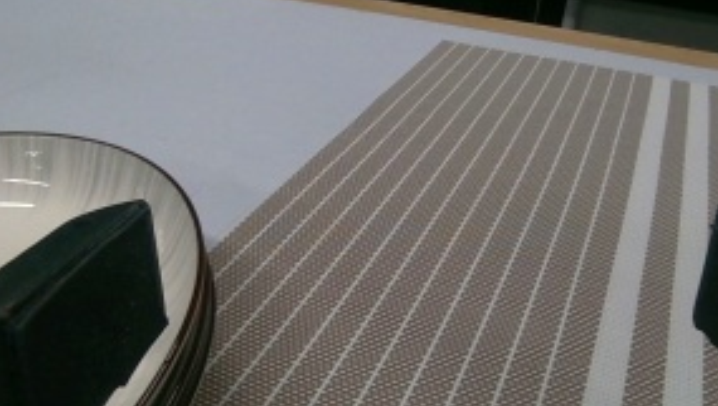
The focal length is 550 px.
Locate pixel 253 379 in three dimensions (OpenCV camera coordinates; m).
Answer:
(-0.034, 0.057, 0.178)

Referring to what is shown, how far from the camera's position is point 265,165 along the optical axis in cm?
28.2

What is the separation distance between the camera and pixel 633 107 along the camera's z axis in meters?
0.322

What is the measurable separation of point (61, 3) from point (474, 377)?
19.87 inches

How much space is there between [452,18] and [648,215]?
12.23 inches

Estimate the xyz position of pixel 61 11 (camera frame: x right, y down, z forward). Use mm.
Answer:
(-258, -167, 485)

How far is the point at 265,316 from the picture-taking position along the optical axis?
19.9 cm

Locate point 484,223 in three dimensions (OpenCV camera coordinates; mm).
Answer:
(55, 9, 237)

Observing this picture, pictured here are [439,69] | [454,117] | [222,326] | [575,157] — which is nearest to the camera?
[222,326]

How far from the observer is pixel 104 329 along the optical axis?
0.073m

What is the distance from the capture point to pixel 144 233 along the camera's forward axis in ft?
0.267

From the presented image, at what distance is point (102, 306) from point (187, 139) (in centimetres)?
24.4

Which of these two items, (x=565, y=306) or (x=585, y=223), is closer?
(x=565, y=306)

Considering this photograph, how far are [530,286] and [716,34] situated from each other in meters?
1.523

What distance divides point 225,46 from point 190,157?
15.7 centimetres

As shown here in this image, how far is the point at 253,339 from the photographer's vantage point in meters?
0.191

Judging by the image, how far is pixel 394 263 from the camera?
0.219 m

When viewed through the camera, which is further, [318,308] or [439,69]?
[439,69]

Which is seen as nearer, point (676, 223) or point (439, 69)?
point (676, 223)

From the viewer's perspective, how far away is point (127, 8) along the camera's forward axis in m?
0.488

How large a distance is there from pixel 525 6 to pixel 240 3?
4.426 feet

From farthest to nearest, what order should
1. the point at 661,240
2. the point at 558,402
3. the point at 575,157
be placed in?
the point at 575,157 > the point at 661,240 > the point at 558,402

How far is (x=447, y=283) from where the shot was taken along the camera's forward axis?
0.209 m
